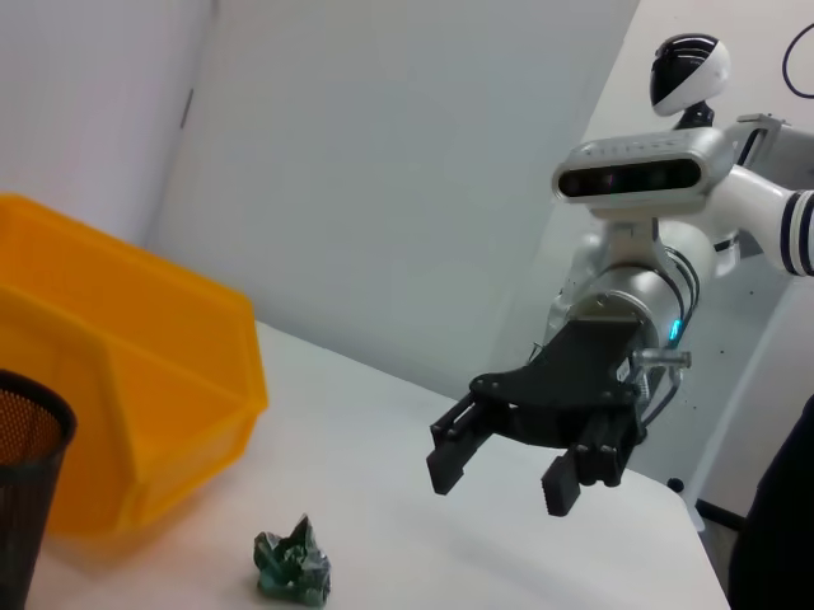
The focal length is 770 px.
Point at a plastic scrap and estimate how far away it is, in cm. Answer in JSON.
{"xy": [293, 568], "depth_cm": 40.7}
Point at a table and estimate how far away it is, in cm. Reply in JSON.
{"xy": [380, 482], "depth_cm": 58.0}
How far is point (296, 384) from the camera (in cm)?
70.3
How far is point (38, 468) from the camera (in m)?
0.281
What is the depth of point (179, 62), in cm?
78.1
